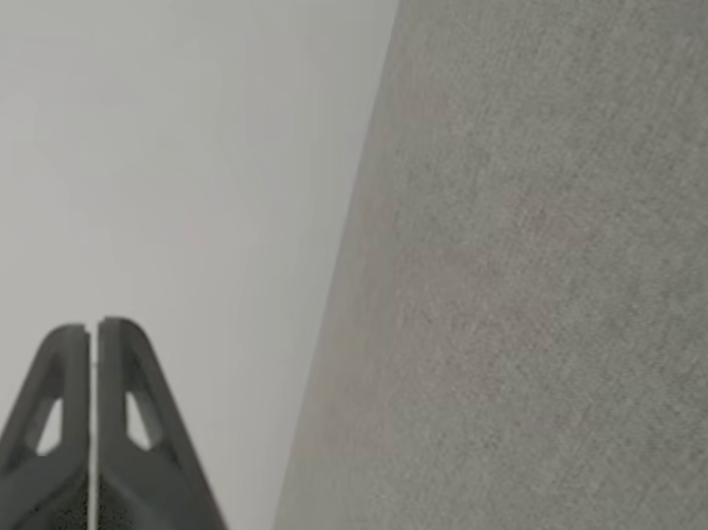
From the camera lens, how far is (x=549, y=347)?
0.269 meters

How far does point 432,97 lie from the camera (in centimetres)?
35.5

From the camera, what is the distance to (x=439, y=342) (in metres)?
0.336

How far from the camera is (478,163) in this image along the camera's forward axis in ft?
1.027

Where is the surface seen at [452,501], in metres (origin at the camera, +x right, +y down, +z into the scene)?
(0.032, 0.084, 0.323)

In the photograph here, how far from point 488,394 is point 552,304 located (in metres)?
0.048

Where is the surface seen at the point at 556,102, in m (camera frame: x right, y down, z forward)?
(0.057, -0.048, 0.269)

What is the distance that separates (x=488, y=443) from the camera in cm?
30.0

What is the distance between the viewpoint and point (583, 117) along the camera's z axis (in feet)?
0.842

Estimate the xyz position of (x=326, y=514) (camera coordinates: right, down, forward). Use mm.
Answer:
(-17, 138, 478)

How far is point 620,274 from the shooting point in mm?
241

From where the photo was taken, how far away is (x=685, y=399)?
221 mm

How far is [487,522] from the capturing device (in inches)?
11.81
